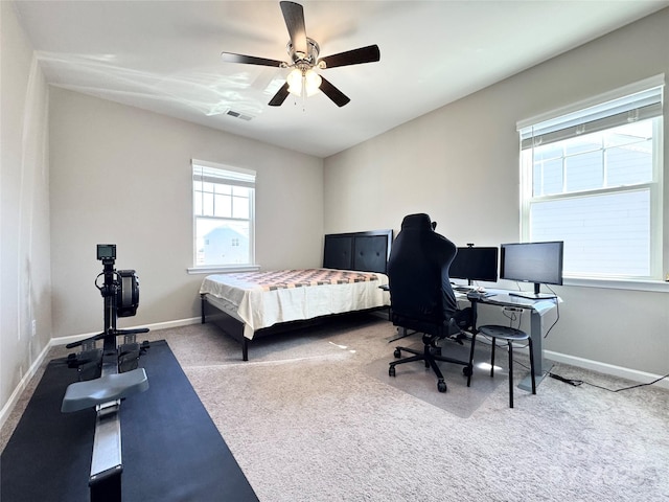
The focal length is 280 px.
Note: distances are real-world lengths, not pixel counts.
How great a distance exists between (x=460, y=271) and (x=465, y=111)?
6.37ft

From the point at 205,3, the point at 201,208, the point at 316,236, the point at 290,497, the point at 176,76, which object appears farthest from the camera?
the point at 316,236

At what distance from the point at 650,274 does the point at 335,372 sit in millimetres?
2701

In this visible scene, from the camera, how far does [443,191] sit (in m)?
3.58

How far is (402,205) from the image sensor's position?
4.09 meters

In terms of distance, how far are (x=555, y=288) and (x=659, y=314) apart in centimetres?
66

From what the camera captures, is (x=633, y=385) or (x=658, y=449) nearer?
(x=658, y=449)

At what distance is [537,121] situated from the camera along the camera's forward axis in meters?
2.75

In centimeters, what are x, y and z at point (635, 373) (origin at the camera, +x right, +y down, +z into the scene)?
(244, 100, 224)

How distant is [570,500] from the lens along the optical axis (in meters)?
1.20

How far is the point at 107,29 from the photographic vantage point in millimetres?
2283

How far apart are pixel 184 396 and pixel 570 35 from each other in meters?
4.28

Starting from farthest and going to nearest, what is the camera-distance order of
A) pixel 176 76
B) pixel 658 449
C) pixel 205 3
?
pixel 176 76 → pixel 205 3 → pixel 658 449

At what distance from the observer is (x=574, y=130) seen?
259 centimetres

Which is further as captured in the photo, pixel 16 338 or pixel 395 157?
pixel 395 157

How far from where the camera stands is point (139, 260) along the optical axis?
141 inches

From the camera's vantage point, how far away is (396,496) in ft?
4.02

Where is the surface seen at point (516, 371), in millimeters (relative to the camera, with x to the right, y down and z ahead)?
(1615, 1069, 2443)

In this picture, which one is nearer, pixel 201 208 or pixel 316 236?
pixel 201 208

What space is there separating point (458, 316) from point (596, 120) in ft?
7.12

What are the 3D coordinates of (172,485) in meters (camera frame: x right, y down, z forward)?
(-0.73, 1.06, 1.25)

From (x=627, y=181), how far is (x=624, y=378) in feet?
5.40

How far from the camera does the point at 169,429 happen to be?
1647mm
